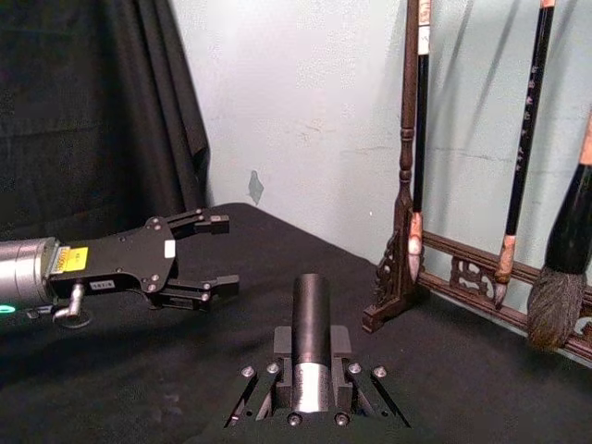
Judging by eye, the spot at (585, 340) is 27 cm from the camera.
In camera coordinates, the spot at (440, 92) has a depth of 36 cm.
The estimated depth of the spot at (32, 32) from the camera is 72 cm.
The spot at (89, 118) and the spot at (313, 391) differ in depth, and the closer of them is the spot at (313, 391).
In the real scene, the spot at (323, 214) and the spot at (89, 118) are separated by 59 cm, point to point.
The spot at (323, 214) lies at roughly 60 cm from the camera.
